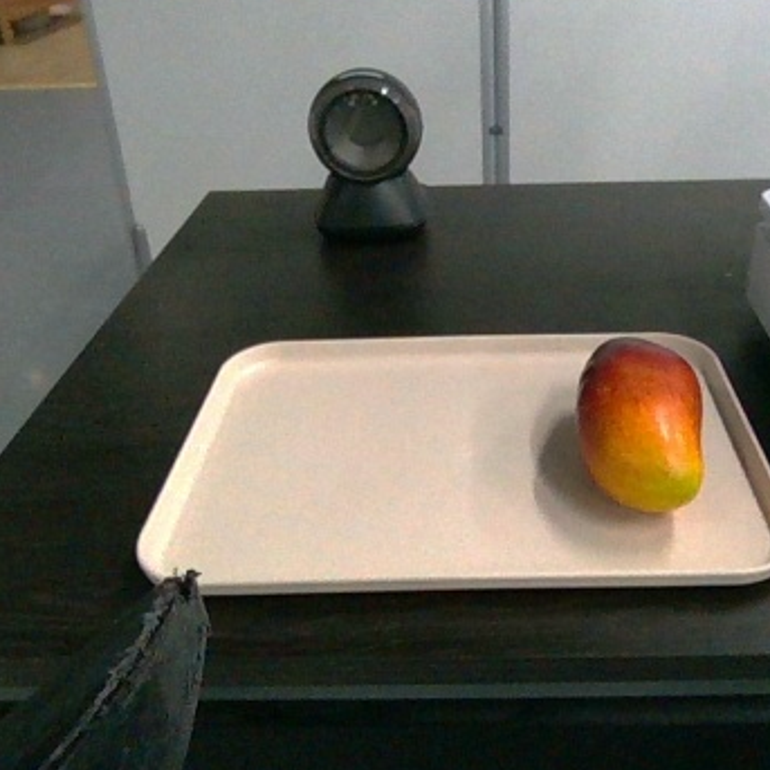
Question: To look directly at the dark red mango, should a person sharing the camera's viewpoint turn right or left?
Answer: right

Question: Judging by the camera image, is 'the gripper is not to the right of the dark red mango' false or true?
Answer: true

